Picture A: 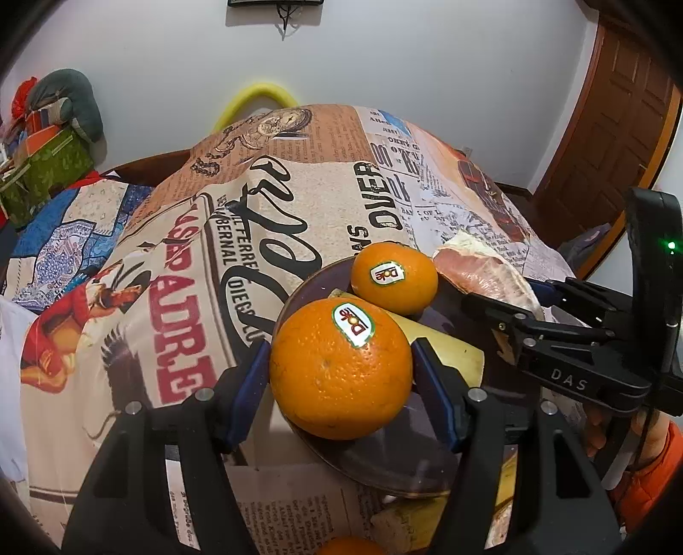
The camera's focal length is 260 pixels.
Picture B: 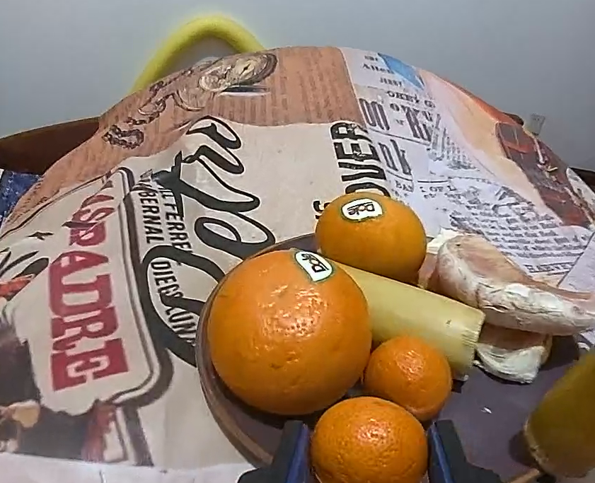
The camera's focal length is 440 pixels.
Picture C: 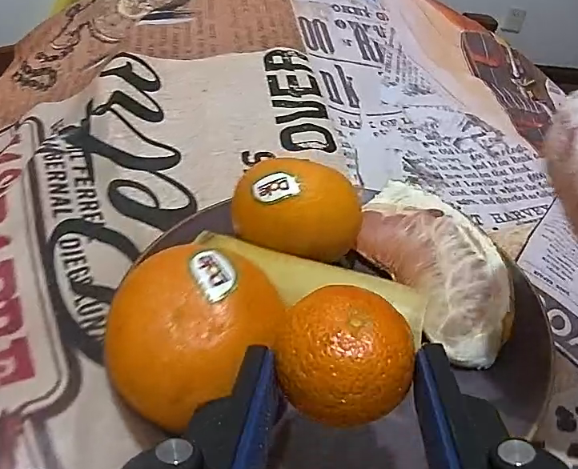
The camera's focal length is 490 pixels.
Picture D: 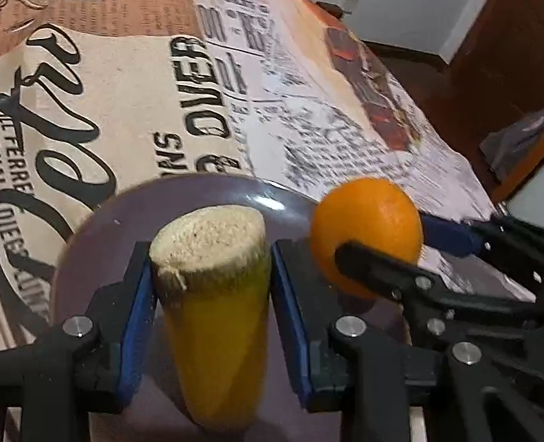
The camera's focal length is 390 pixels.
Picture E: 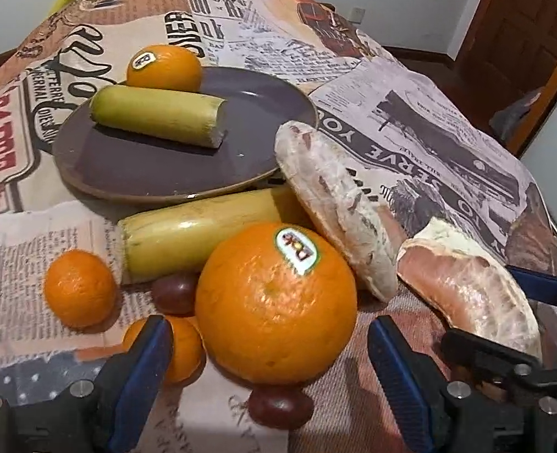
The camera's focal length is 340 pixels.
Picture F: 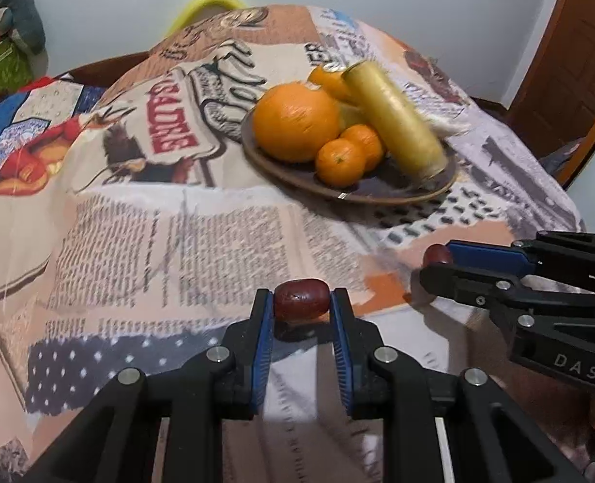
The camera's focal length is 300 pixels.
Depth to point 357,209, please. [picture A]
0.287m
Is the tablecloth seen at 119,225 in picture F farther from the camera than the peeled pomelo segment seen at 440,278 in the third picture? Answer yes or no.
No
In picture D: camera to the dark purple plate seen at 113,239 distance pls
0.202m
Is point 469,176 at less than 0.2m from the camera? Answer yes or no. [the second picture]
No
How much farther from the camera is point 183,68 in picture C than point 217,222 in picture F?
0.200m
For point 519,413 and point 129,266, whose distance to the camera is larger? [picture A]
Point 129,266
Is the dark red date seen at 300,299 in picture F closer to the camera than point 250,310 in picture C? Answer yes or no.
Yes
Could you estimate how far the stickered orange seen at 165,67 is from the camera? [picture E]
0.225m
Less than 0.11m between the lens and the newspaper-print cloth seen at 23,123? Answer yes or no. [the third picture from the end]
No
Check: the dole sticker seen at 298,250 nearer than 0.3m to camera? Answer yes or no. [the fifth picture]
Yes
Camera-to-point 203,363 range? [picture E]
0.137m
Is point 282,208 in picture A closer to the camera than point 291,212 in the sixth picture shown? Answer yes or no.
No
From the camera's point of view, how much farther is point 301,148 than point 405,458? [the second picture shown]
0.291m
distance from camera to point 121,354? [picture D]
0.075m
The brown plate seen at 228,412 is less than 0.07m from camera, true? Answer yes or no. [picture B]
No
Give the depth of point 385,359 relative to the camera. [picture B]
0.164m
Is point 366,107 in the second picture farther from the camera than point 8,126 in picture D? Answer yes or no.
Yes
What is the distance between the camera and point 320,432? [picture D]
0.175m
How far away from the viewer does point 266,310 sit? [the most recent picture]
0.107m
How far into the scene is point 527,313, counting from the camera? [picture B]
0.175m
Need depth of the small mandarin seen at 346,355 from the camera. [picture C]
0.109m
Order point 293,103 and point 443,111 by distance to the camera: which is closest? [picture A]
Point 293,103
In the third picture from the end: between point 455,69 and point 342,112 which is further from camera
Point 455,69
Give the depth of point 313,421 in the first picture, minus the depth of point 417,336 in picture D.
-0.040m
